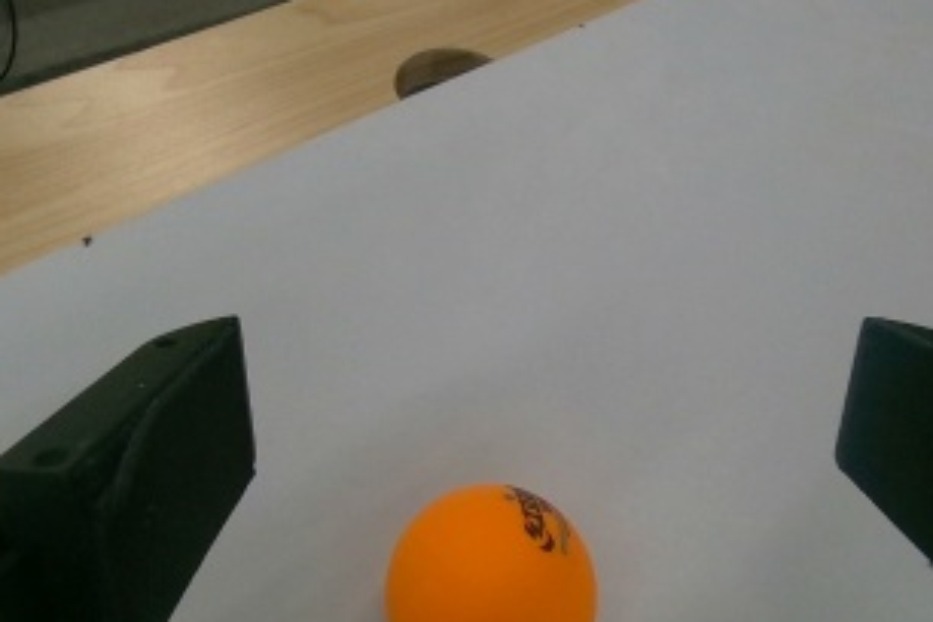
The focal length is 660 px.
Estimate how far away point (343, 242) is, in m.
0.20
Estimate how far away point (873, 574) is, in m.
0.16
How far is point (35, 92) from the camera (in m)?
0.25
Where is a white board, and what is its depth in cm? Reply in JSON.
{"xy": [748, 202], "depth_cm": 22.5}
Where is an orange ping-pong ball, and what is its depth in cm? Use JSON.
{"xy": [492, 593], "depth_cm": 11.5}
